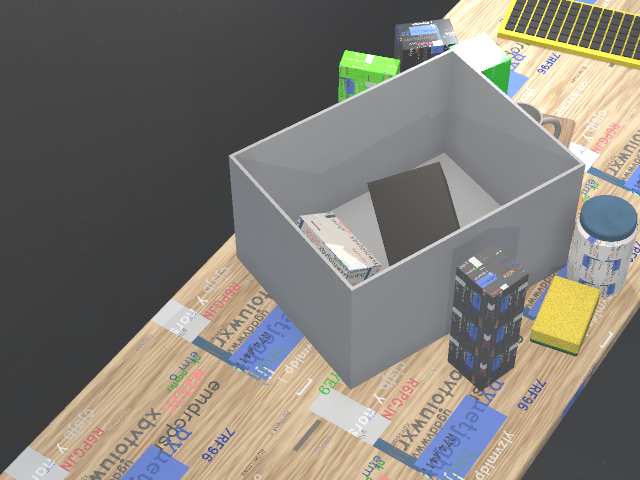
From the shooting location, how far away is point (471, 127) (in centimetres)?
220.0

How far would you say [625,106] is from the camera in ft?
7.822

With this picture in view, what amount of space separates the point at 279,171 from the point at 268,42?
1.848ft

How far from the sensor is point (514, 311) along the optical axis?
191.4cm

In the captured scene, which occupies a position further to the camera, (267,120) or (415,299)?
(267,120)

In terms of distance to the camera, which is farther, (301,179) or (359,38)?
(359,38)

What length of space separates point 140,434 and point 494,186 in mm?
679

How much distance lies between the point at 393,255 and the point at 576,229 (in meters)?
0.267

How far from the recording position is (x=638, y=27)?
2492 mm

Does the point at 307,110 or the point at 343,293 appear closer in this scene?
the point at 343,293

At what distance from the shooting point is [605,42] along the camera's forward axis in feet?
8.091

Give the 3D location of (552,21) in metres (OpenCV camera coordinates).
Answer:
(0.410, -0.385, 2.509)

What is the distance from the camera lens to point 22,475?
6.292 feet

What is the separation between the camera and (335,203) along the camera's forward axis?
222.2 centimetres

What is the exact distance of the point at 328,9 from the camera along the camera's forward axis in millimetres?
2732

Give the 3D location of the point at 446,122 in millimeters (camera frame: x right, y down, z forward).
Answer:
(201, -186, 2258)

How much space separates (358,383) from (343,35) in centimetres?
103.0
